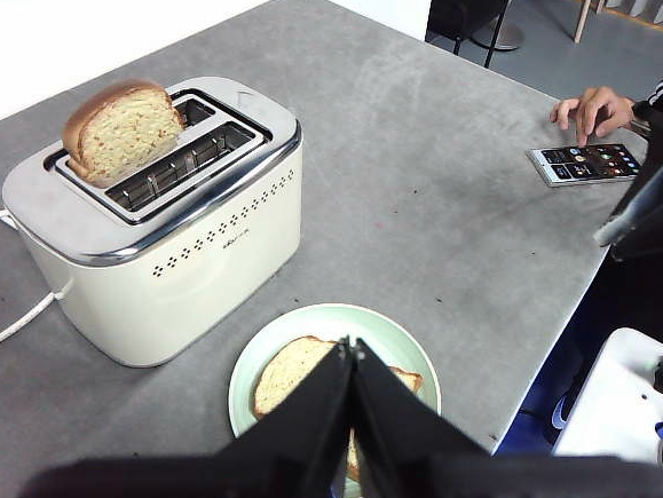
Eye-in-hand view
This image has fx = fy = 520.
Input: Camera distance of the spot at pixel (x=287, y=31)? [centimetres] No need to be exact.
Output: It's roughly 99 cm from the lens.
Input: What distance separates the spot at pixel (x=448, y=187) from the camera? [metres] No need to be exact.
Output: That's 0.73 m.
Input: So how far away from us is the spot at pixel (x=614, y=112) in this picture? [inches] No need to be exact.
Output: Around 31 in.
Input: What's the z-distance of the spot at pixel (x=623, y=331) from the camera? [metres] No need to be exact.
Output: Close to 0.59 m.
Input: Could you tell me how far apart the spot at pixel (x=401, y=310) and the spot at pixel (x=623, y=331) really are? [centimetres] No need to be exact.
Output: Somewhere around 26 cm.
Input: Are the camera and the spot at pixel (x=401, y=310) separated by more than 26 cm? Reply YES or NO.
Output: YES
